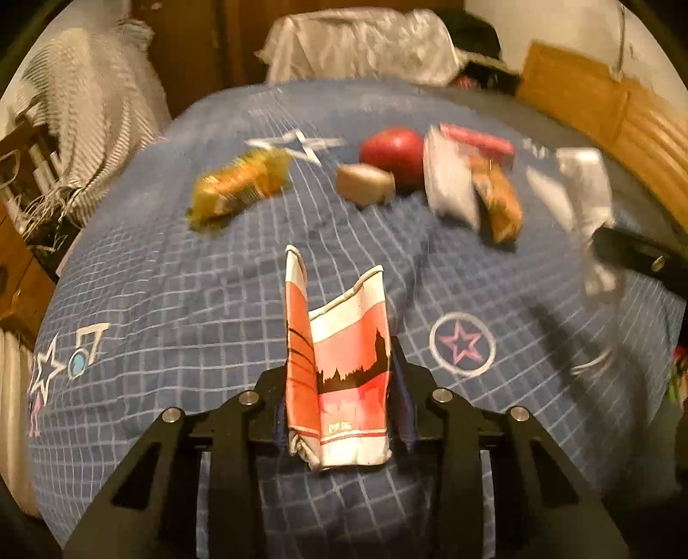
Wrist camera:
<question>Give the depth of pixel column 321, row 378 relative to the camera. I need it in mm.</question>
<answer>Pixel column 321, row 378 sits about 107mm away.</answer>
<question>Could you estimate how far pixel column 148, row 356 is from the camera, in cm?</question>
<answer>Pixel column 148, row 356 sits about 13.2cm away.</answer>
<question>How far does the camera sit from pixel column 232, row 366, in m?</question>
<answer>0.136m or so.</answer>
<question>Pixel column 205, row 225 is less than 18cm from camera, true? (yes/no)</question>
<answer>no</answer>
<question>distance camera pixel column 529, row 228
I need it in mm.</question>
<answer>Roughly 240mm from the viewpoint.</answer>
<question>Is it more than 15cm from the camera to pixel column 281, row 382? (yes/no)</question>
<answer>no</answer>
